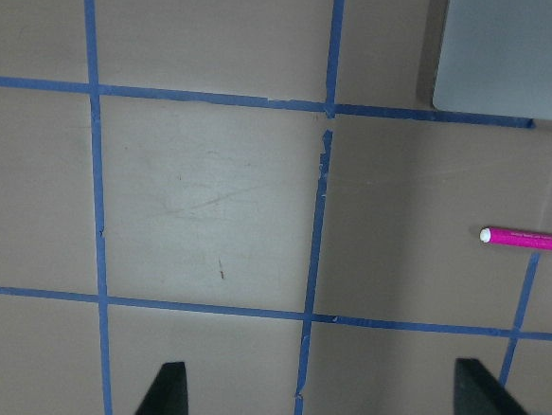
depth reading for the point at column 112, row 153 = 18.5 inches.
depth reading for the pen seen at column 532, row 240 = 18.1 inches.
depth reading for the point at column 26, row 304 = 20.8 inches.
